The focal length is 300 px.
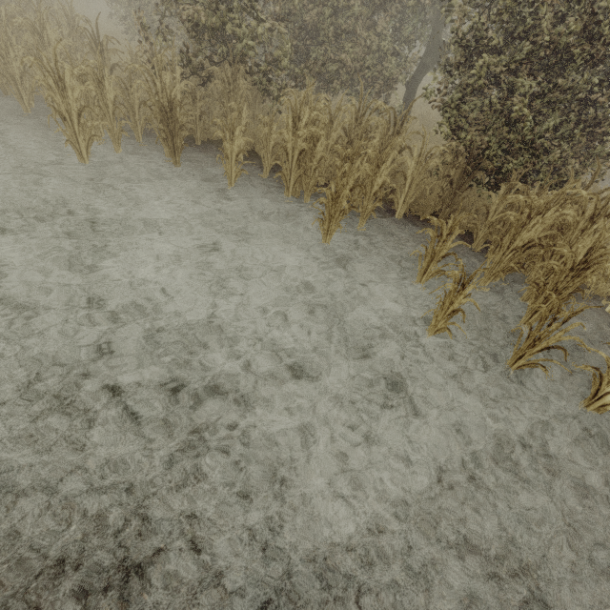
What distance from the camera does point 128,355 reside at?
3.27 m

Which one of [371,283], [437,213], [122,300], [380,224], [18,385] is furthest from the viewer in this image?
[437,213]

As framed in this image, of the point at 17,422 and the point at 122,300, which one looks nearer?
the point at 17,422

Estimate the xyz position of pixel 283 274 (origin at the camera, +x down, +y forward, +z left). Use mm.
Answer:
(-457, 4645, 327)

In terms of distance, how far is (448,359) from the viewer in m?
3.93

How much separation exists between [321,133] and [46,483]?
229 inches

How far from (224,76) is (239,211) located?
12.6ft

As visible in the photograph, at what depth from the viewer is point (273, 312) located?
4062 millimetres

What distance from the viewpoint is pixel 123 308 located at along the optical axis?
3.72m

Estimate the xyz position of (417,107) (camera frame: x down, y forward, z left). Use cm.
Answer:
(-967, 1491, -552)

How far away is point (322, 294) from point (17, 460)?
3.56 m

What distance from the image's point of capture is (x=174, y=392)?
306 centimetres

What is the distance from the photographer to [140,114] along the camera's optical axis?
8.17 m

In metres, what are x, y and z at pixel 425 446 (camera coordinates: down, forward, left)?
(1.42, 3.06, -1.21)

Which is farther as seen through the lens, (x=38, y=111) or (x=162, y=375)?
(x=38, y=111)

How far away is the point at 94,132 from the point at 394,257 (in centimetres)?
713

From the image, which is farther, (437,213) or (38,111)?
(38,111)

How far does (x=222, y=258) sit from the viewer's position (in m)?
4.70

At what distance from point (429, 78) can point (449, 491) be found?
1325 inches

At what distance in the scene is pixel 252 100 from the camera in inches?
325

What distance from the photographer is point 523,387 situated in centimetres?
379

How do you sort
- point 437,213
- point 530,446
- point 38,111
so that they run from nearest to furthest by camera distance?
1. point 530,446
2. point 437,213
3. point 38,111

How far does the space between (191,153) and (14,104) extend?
4967 millimetres
